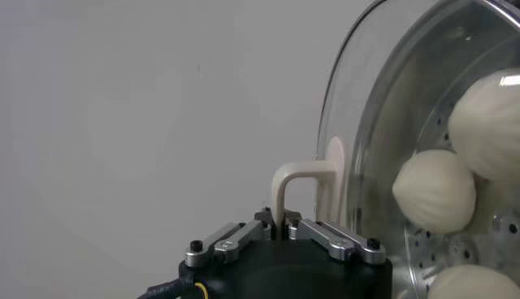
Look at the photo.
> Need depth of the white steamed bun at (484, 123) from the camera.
around 17.3 centimeters
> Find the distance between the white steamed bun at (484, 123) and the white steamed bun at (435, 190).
around 7.9 centimeters
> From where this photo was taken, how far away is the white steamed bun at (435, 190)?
around 23.3 centimeters
